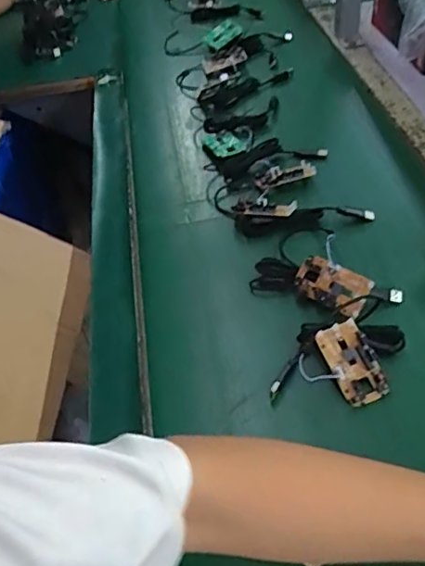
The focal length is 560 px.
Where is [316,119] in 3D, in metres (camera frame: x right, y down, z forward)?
(0.167, -0.263, 0.875)

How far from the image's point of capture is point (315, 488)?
1.150ft

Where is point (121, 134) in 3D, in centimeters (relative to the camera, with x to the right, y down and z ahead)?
(-14.9, -24.3, 90.0)

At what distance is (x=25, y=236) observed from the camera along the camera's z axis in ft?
2.366

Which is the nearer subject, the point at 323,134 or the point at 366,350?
the point at 366,350

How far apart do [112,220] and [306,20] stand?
73.8cm

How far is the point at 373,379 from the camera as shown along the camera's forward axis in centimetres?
53.2

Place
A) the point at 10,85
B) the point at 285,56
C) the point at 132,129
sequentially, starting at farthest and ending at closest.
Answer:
the point at 10,85 → the point at 285,56 → the point at 132,129

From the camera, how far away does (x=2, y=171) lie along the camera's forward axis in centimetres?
109.6

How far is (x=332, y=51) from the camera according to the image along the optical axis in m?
1.041

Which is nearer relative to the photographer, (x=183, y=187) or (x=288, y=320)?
(x=288, y=320)

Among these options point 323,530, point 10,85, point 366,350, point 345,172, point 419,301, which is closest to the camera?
point 323,530

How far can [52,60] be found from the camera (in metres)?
1.157

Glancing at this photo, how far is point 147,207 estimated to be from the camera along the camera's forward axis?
2.519 feet

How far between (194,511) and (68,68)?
3.389 ft

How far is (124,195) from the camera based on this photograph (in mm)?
776

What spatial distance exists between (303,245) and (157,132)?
36.9 cm

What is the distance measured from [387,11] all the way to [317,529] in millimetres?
1042

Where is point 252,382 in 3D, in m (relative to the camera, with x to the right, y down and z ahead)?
(0.040, 0.096, 0.550)

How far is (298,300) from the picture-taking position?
2.016 ft

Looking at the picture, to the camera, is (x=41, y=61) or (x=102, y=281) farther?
(x=41, y=61)

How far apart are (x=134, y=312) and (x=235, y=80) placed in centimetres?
52.0

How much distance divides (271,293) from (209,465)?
300 millimetres
